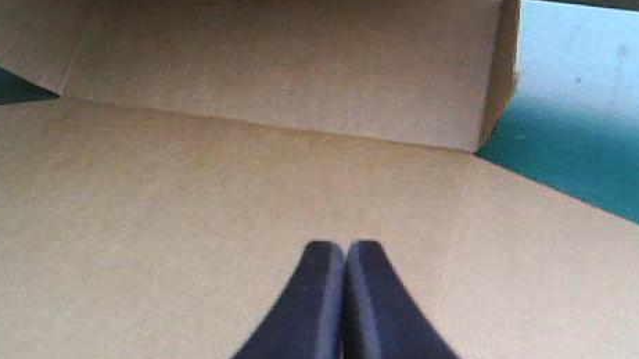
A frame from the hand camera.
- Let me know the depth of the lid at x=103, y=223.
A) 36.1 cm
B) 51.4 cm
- A
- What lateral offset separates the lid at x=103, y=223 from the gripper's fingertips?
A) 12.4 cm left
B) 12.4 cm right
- A
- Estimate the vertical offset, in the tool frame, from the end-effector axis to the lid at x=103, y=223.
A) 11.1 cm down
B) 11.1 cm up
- A
